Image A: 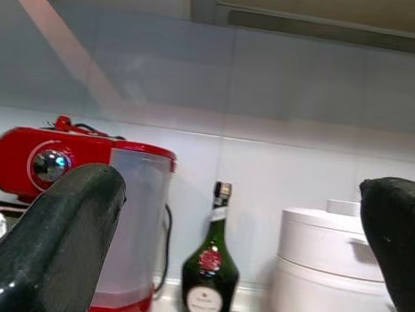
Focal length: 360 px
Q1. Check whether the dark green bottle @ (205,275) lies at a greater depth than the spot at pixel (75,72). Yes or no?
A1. no

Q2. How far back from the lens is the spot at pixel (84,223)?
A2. Estimated at 7.2 centimetres.

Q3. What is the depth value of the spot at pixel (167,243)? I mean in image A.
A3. Looks like 66.9 centimetres.

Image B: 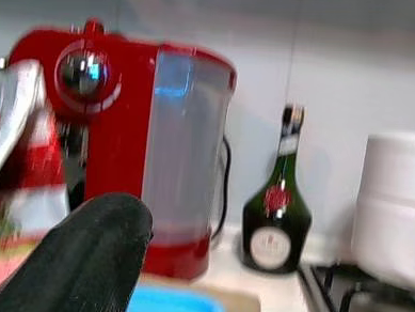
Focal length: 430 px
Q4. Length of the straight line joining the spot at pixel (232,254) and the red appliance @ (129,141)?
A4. That's roughly 24.9 centimetres.

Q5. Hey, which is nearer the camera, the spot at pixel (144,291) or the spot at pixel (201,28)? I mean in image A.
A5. The closer one is the spot at pixel (144,291).

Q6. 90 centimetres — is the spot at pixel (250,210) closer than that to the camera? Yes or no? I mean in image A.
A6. yes

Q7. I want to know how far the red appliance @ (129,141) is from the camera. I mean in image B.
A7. 48.3 centimetres, roughly.

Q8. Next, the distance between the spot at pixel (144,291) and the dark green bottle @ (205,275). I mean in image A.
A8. Approximately 9.9 centimetres.

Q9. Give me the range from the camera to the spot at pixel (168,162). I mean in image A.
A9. That's 55.2 centimetres.

